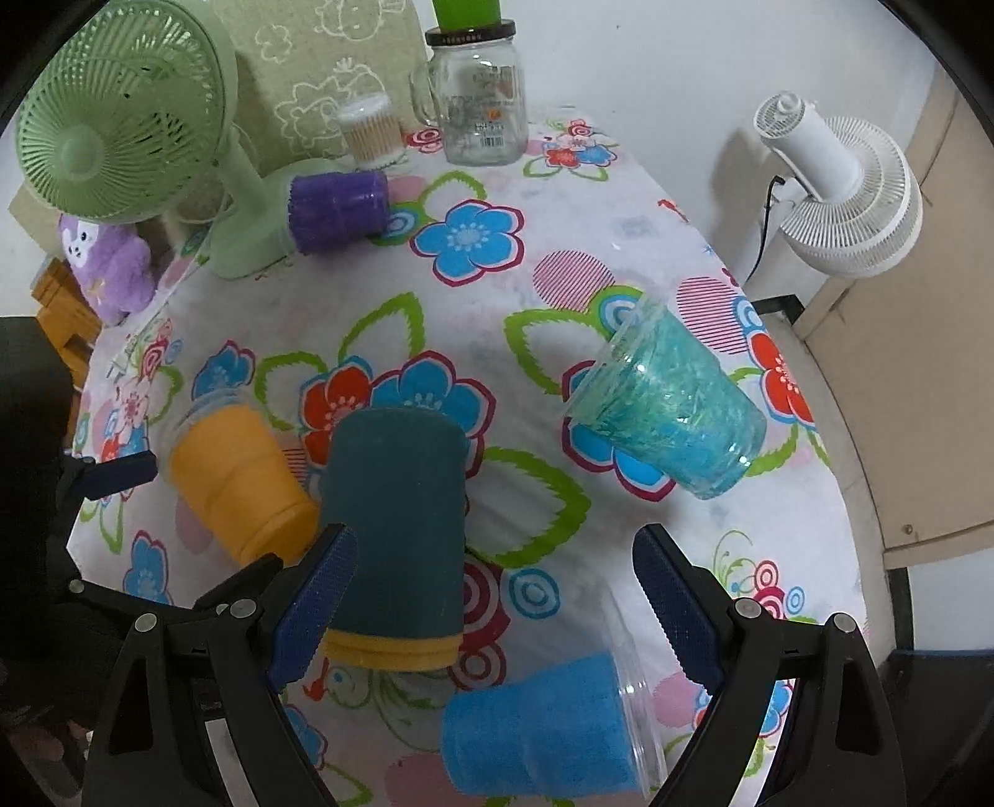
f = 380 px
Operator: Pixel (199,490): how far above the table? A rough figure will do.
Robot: about 6 cm
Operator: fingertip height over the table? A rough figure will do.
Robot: about 6 cm
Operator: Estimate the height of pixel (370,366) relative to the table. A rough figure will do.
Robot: about 0 cm
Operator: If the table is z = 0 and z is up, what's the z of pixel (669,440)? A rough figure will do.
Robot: about 5 cm
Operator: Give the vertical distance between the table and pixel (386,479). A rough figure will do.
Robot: about 5 cm
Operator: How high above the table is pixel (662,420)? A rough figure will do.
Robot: about 5 cm
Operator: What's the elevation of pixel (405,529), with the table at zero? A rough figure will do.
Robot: about 5 cm
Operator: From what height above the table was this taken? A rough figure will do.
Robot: about 19 cm
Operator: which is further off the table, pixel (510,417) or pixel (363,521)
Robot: pixel (363,521)
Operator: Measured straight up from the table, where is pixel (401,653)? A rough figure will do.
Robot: about 5 cm
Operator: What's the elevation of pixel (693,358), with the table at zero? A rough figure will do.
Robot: about 6 cm
